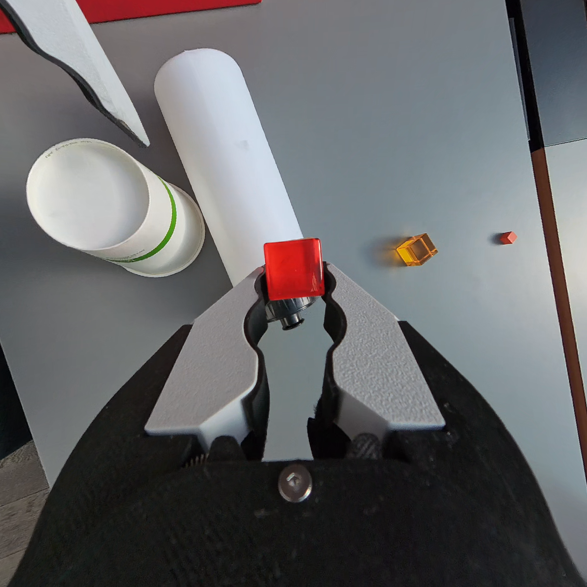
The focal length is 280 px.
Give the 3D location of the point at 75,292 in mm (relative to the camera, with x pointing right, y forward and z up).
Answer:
(-198, 254, 1)

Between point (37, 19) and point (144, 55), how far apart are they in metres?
0.213

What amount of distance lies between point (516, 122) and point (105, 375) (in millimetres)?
519

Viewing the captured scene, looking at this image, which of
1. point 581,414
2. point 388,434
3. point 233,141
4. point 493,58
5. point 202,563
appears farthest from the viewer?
point 581,414

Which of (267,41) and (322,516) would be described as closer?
(322,516)

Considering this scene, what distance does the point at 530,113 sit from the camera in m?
0.325

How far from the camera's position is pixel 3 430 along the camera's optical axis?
10.61 inches

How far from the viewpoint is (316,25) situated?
275mm

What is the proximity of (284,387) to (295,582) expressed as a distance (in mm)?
256

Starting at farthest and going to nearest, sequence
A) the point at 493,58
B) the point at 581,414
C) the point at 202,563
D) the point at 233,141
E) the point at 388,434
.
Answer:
1. the point at 581,414
2. the point at 493,58
3. the point at 233,141
4. the point at 388,434
5. the point at 202,563

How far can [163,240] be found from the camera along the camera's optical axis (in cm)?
19.1

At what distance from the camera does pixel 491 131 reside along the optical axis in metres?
0.311

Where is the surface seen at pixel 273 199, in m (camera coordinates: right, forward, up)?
(-0.015, 0.215, 0.074)

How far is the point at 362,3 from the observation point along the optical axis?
0.923 feet

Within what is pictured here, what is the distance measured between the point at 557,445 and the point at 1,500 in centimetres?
149.5

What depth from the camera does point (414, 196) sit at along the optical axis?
0.301m

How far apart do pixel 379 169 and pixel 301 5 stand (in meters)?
0.176

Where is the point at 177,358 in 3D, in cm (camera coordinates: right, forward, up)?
(-3.4, 8.2, -1.9)

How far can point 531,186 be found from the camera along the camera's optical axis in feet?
1.059

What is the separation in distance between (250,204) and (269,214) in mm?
16

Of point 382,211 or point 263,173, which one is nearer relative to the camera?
point 263,173

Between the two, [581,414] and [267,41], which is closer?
[267,41]

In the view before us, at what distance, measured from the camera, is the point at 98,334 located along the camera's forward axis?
0.259 meters
